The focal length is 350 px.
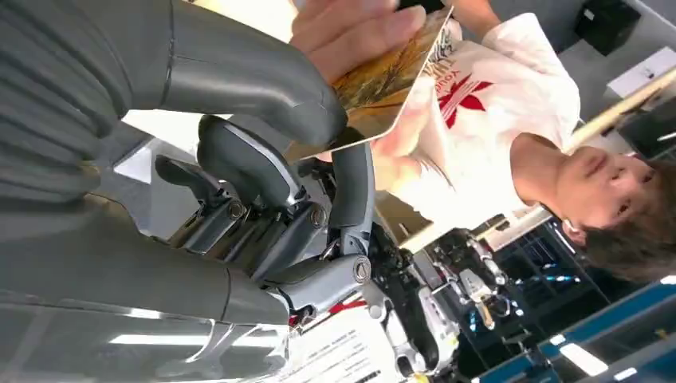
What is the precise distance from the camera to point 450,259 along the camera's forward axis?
4.009 meters

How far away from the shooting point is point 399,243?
2.320m

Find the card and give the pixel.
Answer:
(383, 80)

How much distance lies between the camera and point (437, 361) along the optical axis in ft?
5.293

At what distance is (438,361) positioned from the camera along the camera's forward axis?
5.302 ft

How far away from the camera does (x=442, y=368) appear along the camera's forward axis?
1.666 metres

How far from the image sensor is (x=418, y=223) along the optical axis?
2.343m

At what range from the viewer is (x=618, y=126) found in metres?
2.413

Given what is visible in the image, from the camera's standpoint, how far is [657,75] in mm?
2052
